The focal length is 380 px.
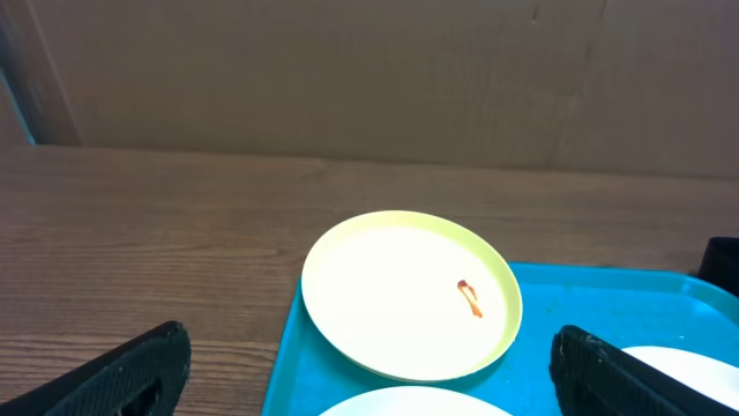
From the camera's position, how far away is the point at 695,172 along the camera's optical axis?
63.9cm

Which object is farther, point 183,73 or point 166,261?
point 183,73

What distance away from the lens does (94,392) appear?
0.064 metres

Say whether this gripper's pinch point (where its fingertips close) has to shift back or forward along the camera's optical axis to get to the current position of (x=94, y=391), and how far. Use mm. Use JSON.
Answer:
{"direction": "back", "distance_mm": 31}

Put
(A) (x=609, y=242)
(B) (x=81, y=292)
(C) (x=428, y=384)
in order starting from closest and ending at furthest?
1. (C) (x=428, y=384)
2. (B) (x=81, y=292)
3. (A) (x=609, y=242)

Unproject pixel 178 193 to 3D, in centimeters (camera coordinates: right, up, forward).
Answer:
(-24.7, 2.0, 47.8)

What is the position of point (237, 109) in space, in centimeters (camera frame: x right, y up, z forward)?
(-20.4, 15.1, 56.7)

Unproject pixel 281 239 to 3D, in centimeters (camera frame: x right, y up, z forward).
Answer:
(-9.9, -3.3, 40.9)

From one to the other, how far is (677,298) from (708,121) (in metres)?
0.402

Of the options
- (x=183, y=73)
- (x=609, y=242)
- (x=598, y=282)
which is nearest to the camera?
(x=598, y=282)

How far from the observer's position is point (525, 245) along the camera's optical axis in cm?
42.9

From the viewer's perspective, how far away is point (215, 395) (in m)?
0.251

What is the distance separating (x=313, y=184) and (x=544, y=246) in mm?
305

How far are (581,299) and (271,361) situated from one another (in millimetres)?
283

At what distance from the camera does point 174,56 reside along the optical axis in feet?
1.725

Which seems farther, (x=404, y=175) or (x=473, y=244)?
(x=404, y=175)

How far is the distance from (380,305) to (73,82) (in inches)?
22.34

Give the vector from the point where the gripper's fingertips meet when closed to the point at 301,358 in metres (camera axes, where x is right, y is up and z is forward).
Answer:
(-0.051, -0.077, 0.182)

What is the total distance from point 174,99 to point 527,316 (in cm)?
55.3

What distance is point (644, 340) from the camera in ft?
1.029

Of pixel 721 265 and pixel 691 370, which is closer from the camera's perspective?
pixel 691 370

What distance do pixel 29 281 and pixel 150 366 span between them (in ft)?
1.181

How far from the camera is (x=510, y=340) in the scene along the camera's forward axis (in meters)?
0.283

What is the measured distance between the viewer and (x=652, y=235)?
0.466 m

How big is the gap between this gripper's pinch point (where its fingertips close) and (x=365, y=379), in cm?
19.3

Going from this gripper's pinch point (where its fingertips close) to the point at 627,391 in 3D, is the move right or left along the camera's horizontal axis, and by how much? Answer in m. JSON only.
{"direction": "right", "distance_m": 0.048}

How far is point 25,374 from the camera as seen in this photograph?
10.04 inches
